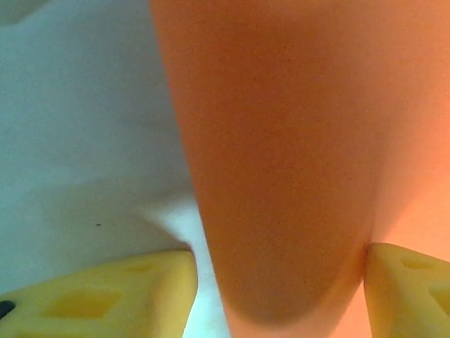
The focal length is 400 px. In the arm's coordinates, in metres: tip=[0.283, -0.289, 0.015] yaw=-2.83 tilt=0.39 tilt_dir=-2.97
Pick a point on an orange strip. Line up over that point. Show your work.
Orange strip: pixel (362, 71)
Going straight down, the gripper lands at: (271, 253)
Offset right in the picture ≈ 0.019 m
Offset up in the picture ≈ 0.044 m
Picture right, in the arm's axes = (cos(yaw), sin(yaw)) = (cos(-2.83), sin(-2.83)) = (-0.952, -0.307)
Picture up, in the arm's axes = (-sin(yaw), cos(yaw)) = (0.307, -0.952)
Move = offset right × picture right + offset up × picture up = 0.019 × (-0.952, -0.307) + 0.044 × (0.307, -0.952) = (-0.005, -0.048) m
New position = tip + move = (0.283, -0.289) + (-0.005, -0.048) = (0.278, -0.337) m
Distance to move = √((-0.005)² + (-0.048)²) = 0.048 m
Already lined up (within 0.02 m)? 0.048 ≥ 0.02, so no
